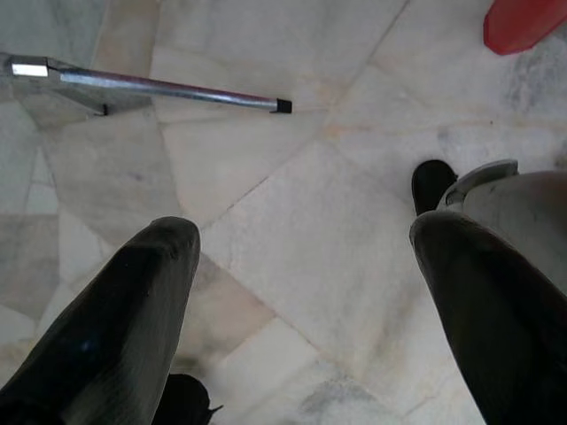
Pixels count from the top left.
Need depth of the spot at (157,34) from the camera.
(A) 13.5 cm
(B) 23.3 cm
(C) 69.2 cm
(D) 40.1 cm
C
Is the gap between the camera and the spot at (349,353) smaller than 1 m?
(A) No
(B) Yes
B
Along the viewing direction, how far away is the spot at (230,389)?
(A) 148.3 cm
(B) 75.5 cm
B
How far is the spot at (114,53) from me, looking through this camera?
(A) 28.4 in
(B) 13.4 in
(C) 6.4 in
A
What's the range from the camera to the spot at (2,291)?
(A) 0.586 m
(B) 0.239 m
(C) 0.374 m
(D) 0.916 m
D
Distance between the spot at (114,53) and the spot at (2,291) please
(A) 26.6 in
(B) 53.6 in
A
